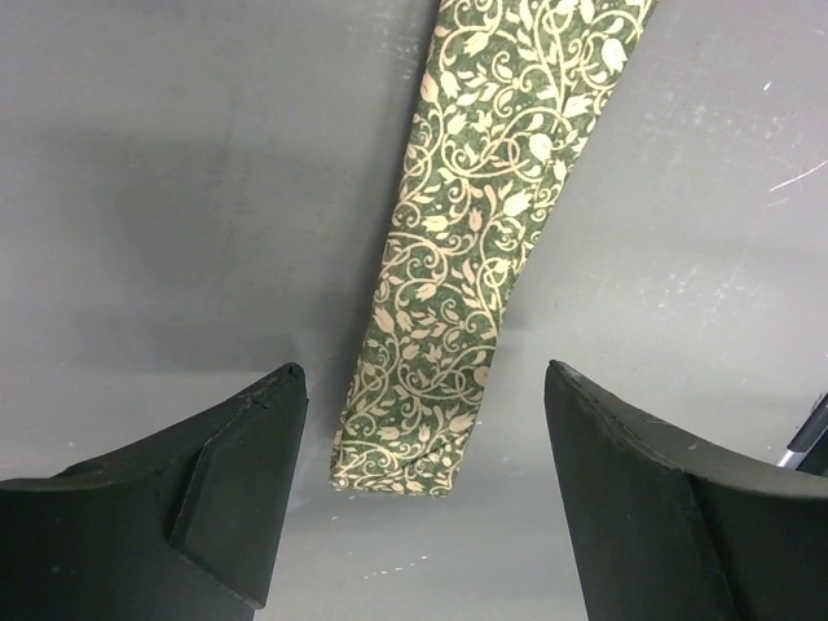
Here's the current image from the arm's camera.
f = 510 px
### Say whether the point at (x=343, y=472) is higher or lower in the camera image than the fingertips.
lower

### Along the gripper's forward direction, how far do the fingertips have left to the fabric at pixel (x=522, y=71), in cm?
3.3

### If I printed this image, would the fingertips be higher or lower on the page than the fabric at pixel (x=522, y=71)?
lower

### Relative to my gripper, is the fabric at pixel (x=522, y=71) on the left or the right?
right

